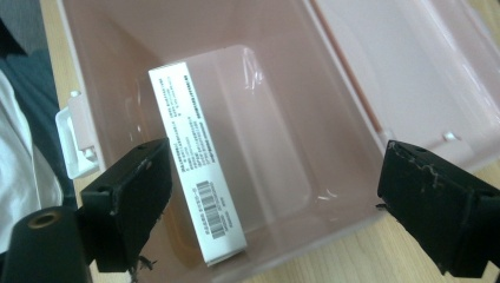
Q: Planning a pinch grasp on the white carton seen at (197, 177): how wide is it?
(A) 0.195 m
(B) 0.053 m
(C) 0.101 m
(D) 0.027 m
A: (D) 0.027 m
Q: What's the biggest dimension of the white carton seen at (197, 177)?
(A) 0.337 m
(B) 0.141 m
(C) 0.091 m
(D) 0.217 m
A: (B) 0.141 m
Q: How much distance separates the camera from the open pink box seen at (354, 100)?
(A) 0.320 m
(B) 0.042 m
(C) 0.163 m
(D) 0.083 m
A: (C) 0.163 m
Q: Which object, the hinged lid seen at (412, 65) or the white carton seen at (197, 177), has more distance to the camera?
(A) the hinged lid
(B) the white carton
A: (A) the hinged lid
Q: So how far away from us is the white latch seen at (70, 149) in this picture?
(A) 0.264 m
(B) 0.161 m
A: (B) 0.161 m
